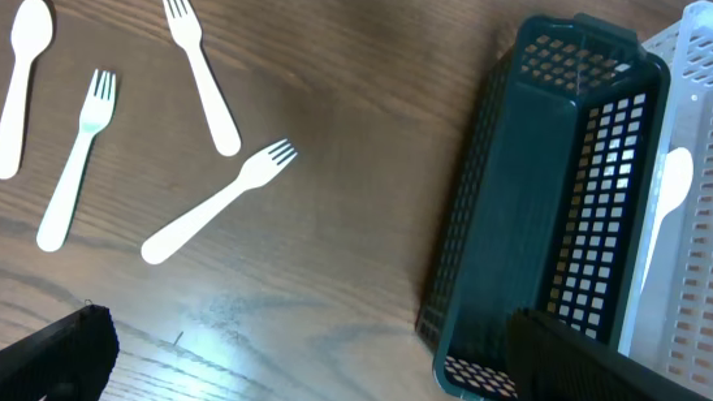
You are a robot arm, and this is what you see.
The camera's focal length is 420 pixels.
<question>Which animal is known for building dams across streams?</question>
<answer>The beaver</answer>
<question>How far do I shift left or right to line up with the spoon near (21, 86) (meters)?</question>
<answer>left: 0.251</answer>
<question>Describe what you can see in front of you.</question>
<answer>White plastic-looking cutlery is spread out on a brown wood-grain surface. On the right, an empty dark green container with holes in its sides stands beside a white one that has a piece of white cutlery in it. Dark gripper parts show at the bottom of the view.</answer>
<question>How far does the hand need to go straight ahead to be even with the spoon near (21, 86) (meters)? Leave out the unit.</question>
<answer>0.296</answer>
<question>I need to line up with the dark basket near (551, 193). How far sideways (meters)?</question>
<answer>right: 0.234</answer>
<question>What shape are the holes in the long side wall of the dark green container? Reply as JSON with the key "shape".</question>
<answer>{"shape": "rectangular"}</answer>
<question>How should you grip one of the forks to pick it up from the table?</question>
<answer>Gently, across its handle</answer>
